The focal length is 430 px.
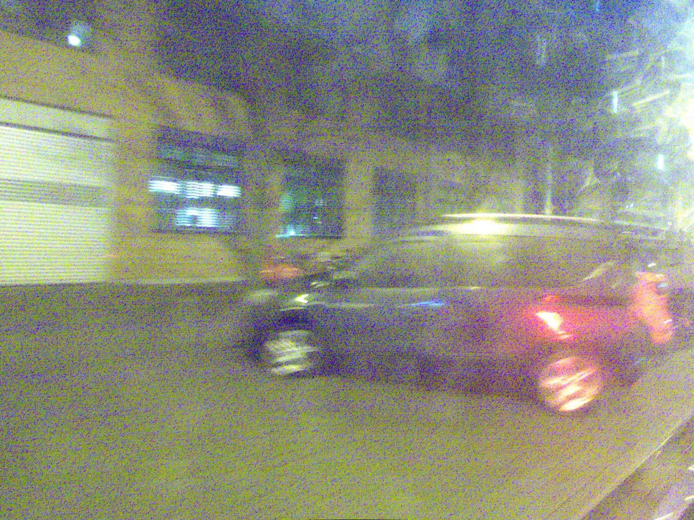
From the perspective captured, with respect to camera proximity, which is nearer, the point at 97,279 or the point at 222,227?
the point at 97,279

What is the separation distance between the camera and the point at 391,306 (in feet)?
14.3

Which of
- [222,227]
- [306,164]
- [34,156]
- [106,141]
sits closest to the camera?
[34,156]

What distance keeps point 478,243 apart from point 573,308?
3.43ft

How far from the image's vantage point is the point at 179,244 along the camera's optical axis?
11037 mm

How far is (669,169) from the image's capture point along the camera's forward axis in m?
37.1

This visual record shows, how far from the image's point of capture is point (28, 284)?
929 cm

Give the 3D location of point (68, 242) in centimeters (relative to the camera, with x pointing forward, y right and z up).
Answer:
(971, -617, 39)

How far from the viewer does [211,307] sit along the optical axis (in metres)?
7.98

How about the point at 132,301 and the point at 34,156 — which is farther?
the point at 34,156

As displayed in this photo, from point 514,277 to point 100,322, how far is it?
19.2 ft

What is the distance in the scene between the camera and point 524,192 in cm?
2367

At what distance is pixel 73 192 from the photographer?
9707 millimetres

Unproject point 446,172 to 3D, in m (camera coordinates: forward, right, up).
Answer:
(17.65, 4.12, 3.47)

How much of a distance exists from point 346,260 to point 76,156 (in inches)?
323

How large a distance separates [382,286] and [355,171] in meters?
10.6

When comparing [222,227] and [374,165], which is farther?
[374,165]

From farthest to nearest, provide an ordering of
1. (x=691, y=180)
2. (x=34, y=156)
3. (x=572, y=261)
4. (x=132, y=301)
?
1. (x=691, y=180)
2. (x=34, y=156)
3. (x=132, y=301)
4. (x=572, y=261)

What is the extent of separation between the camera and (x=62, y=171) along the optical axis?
956 centimetres

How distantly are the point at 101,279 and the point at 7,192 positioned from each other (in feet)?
8.10

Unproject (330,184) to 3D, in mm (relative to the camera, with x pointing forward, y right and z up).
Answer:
(14044, -525, 2364)

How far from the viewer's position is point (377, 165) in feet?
50.2

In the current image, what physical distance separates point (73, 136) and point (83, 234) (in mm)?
2085
